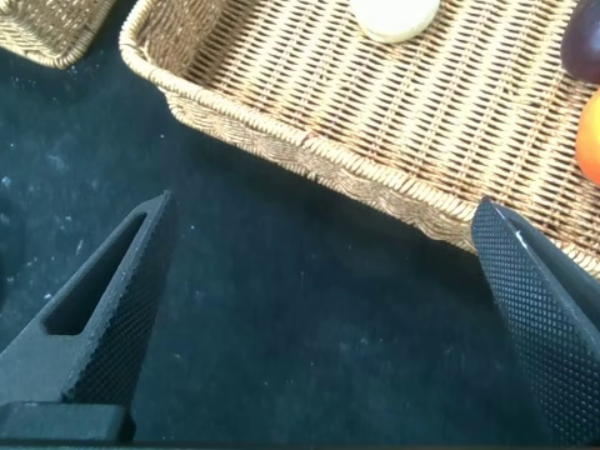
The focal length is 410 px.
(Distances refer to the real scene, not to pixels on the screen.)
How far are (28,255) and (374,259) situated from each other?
0.248 metres

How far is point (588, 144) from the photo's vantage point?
8.50 inches

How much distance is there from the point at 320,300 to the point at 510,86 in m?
0.184

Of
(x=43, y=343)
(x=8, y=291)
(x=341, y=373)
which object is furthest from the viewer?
(x=8, y=291)

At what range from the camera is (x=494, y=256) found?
0.373ft

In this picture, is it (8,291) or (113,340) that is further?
(8,291)

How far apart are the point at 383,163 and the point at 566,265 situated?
0.178 metres

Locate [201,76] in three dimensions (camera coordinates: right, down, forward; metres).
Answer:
(-0.071, -0.108, 0.295)

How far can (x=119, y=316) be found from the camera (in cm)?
8.1

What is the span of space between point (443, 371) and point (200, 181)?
7.81 inches

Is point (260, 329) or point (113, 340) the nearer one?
point (113, 340)

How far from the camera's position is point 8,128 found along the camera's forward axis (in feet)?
1.044

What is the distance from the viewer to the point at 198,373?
0.257 meters

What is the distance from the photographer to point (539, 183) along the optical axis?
0.248 m

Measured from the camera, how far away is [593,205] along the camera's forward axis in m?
0.242

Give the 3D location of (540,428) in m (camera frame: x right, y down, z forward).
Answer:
(0.133, 0.112, 0.222)

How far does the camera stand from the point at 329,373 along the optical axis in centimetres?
24.5

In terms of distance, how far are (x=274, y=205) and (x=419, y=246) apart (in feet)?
0.319

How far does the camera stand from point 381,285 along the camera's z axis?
25.1 cm

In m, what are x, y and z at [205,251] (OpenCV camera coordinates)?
(-0.064, 0.018, 0.274)

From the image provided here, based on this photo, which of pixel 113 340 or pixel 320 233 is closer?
pixel 113 340

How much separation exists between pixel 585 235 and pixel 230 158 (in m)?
0.228

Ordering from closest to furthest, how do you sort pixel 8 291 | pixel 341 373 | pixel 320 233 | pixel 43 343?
pixel 43 343 < pixel 341 373 < pixel 320 233 < pixel 8 291
